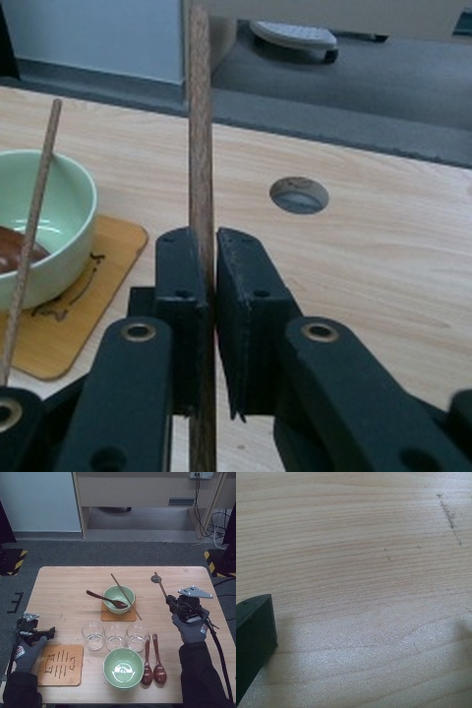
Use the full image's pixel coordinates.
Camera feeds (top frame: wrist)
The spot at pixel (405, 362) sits 27.9 cm from the camera.
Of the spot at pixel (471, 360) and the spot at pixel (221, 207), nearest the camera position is the spot at pixel (471, 360).
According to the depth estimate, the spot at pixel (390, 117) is 161.2 cm from the camera.
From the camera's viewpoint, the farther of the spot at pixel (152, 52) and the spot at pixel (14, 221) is the spot at pixel (152, 52).
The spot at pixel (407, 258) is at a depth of 33.9 cm.
